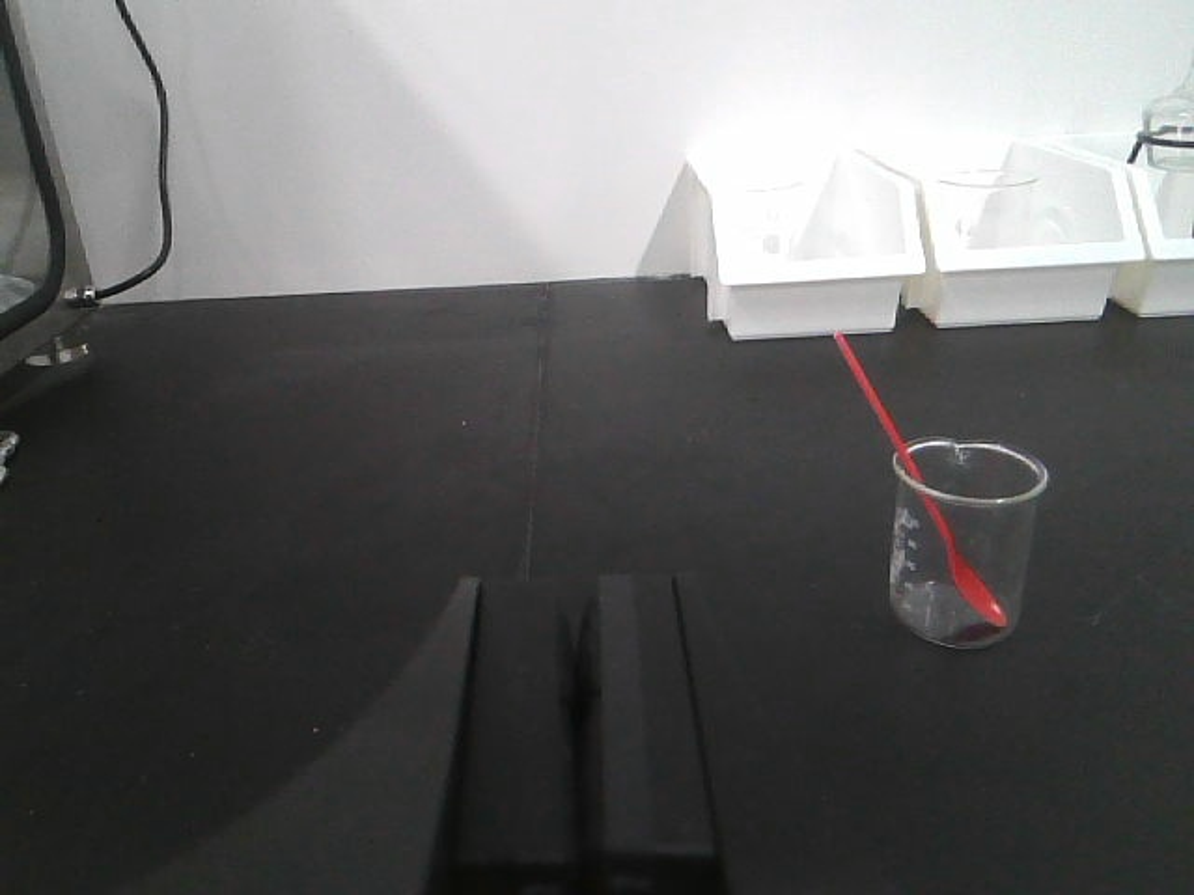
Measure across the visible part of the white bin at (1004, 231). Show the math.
True span ~ 15.5 cm
Opposite edges: (925, 239), (1133, 219)
Apparent span = sqrt((1133 - 925)**2 + (239 - 219)**2) = 209 px
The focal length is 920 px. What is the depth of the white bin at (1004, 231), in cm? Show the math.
Depth = focal length * true span / apparent span = 920 * 15.5 / 209 = 68.2 cm
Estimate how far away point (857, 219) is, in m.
0.793
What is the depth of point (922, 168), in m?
0.851
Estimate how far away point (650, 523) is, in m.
0.481
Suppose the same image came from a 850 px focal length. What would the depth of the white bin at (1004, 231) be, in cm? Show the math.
Depth = focal length * true span / apparent span = 850 * 15.5 / 209 = 63.0 cm
